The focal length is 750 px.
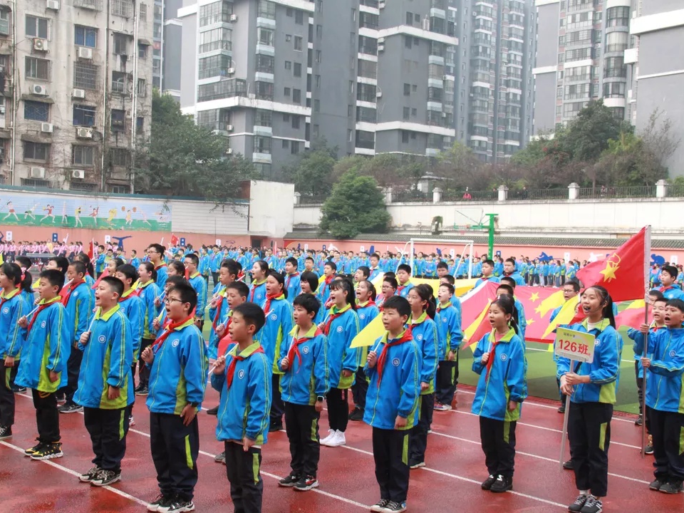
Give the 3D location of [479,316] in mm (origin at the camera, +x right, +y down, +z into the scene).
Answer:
(2128, 934, 11670)

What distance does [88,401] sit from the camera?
20.8 feet

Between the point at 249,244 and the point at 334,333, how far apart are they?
39.8m

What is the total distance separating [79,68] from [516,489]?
41.8 m

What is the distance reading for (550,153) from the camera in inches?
1861

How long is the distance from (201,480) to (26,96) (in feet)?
129

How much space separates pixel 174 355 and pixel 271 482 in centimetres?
169

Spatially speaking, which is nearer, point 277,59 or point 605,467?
point 605,467

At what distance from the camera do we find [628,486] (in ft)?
23.1

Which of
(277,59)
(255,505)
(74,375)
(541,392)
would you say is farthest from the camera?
(277,59)

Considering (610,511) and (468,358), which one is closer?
(610,511)

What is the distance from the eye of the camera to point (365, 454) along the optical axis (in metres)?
7.83

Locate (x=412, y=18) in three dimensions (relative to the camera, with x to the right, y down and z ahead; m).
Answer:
(6.70, -22.53, 71.16)

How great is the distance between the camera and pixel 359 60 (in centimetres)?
7137

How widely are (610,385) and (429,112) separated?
6913 centimetres

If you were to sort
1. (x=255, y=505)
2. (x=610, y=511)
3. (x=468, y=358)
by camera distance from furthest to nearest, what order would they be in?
(x=468, y=358), (x=610, y=511), (x=255, y=505)

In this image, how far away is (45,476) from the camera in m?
6.70

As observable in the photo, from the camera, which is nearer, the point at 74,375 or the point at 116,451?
the point at 116,451

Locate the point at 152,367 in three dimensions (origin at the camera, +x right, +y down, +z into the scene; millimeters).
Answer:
(-1485, 866, 5894)

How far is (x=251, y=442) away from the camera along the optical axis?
533 cm

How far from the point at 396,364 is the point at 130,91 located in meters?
42.6

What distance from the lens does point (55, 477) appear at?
6.68 meters

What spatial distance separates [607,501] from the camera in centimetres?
659
